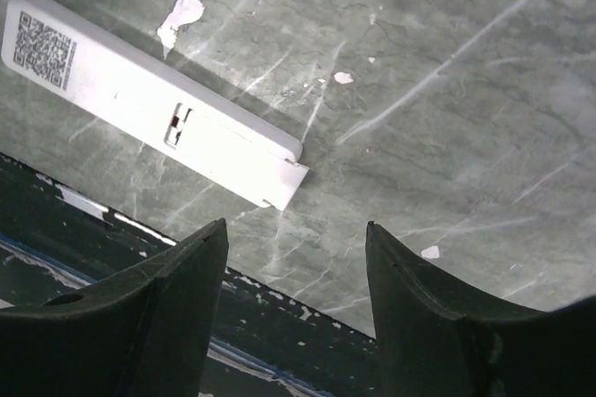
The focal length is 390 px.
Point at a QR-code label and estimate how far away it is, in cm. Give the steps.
Location: (44, 47)
Edges: (17, 36), (70, 66)
Apparent span = √((70 − 17)² + (66 − 36)²) = 61 px
Actual span ≈ 2.8 cm
Depth = focal length × actual span ÷ apparent span = 390 × 2.8 ÷ 61 = 17.9 cm
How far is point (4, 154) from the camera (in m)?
0.233
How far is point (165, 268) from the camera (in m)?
0.095
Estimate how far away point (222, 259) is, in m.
0.139
